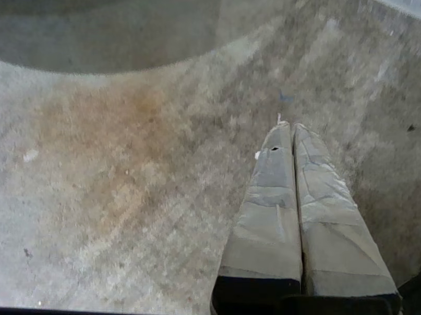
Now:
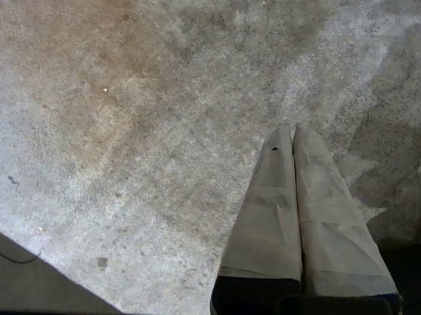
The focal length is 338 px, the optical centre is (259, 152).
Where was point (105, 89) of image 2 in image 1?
[127, 172]
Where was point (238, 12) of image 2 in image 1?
[232, 117]
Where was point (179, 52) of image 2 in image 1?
[188, 144]
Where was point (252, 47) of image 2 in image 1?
[242, 141]
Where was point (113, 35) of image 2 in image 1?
[140, 132]
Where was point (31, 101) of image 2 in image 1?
[63, 182]
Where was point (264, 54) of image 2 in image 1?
[250, 145]
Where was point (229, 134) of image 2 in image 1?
[222, 207]
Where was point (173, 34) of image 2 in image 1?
[184, 131]
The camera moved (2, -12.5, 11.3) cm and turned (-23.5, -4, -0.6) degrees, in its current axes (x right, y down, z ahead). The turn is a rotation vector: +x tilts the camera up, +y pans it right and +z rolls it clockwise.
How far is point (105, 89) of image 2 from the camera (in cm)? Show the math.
Match in image 1: (127, 172)
Lens distortion: small
Corrected for the turn = (127, 172) rotated by (23.5, 4, 0.6) degrees = (147, 28)
Parallax in y = 28 - 89 = -61 px
Pixels from centre = 28 - 152 = -124 px
Depth = (focal length * move down - pixels from centre * move ahead) / parallax = (338 * (-12.5) - (-124) * 11.3) / (-61) = (-4225 - (-1401.2)) / (-61) = -2823.8 / (-61) = 46.3 cm
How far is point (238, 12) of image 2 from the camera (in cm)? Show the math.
Match in image 1: (232, 117)
Lens distortion: small
Corrected for the turn = (232, 117) rotated by (23.5, 4, 0.6) degrees = (255, -38)
Parallax in y = -38 - 12 = -50 px
Pixels from centre = -38 - 152 = -190 px
Depth = (focal length * move down - pixels from centre * move ahead) / parallax = (338 * (-12.5) - (-190) * 11.3) / (-50) = (-4225 - (-2147)) / (-50) = -2078 / (-50) = 41.6 cm
